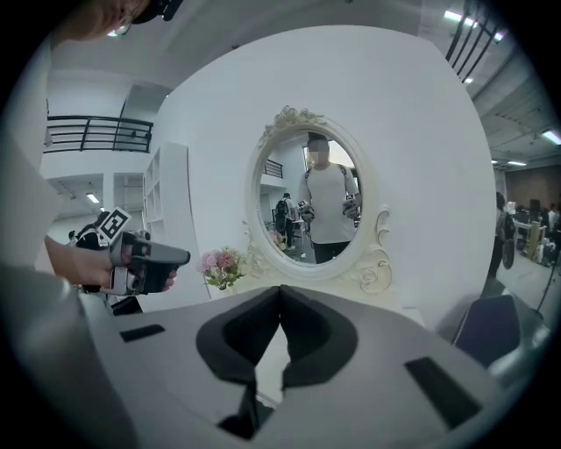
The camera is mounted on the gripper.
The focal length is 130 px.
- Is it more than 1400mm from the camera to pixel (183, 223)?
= no
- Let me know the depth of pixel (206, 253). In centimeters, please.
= 49.9
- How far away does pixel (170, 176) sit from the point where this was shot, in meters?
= 0.850
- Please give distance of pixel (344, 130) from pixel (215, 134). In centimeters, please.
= 79.7
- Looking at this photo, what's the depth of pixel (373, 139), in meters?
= 0.327
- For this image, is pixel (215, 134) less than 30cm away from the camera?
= no
